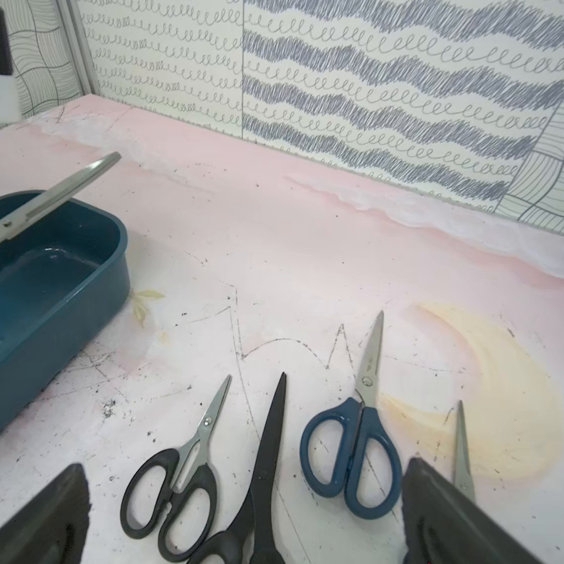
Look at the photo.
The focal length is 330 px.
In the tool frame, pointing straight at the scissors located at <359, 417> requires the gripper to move down.
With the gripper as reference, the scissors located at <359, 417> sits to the right.
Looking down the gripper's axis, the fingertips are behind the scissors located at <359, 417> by 12 cm.
